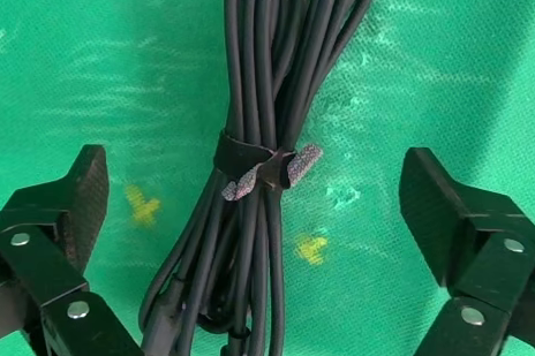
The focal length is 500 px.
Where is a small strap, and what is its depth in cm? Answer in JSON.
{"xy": [251, 164], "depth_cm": 15.1}
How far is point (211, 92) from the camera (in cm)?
16.9
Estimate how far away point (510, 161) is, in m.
0.170
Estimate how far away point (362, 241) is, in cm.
18.0
